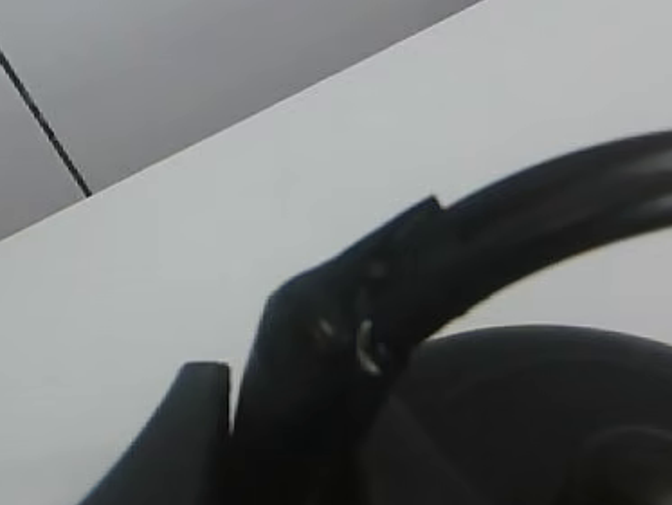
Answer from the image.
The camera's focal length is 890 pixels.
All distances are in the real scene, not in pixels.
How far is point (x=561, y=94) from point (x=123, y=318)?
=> Roughly 230 mm.
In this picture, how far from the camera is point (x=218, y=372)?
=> Roughly 113 mm.
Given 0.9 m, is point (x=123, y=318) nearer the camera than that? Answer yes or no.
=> Yes.
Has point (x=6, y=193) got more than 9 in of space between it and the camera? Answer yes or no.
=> Yes.
